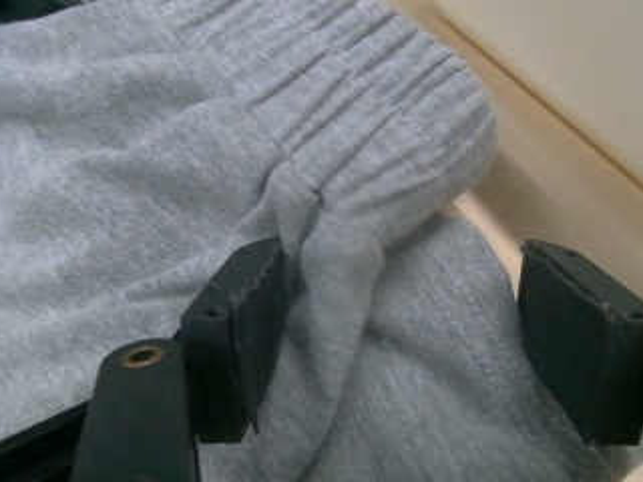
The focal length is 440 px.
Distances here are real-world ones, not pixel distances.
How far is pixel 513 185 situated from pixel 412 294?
5.7 centimetres

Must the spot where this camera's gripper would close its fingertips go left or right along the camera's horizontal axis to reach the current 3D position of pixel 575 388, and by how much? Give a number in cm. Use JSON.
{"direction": "right", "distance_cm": 2.4}

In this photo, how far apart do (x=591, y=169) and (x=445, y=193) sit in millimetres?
62

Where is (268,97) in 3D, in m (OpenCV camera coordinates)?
(-0.012, -0.034, 0.105)

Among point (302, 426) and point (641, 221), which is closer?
point (302, 426)

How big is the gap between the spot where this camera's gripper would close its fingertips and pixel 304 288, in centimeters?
2.8

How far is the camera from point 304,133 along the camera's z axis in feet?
0.328

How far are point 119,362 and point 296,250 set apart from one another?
0.043m

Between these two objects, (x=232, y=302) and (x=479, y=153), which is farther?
(x=479, y=153)

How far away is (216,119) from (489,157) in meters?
0.072

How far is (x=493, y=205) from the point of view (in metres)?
0.122

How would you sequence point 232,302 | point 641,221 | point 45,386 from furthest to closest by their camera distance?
point 641,221 → point 45,386 → point 232,302

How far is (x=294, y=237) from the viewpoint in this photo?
0.096m

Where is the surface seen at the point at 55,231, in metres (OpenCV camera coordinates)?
(-0.062, -0.002, 0.108)

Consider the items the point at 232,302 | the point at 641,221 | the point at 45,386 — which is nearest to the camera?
the point at 232,302

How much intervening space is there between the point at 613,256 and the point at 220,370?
0.344 feet

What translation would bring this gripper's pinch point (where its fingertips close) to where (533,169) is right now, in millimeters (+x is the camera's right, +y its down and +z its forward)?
(45, -30, 16)

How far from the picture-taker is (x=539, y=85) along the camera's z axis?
147 millimetres

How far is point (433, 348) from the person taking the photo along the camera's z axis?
0.284ft

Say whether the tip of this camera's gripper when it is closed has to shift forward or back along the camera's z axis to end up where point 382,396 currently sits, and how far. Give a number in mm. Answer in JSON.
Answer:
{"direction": "back", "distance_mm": 26}

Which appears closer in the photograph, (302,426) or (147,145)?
(302,426)

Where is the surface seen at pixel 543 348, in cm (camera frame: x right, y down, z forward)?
(4.2, 2.0, 7.9)

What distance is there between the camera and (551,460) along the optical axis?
0.076 m

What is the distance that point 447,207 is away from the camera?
101mm

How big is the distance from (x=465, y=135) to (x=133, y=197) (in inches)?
3.08

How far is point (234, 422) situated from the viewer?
68 millimetres

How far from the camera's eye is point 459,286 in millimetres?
91
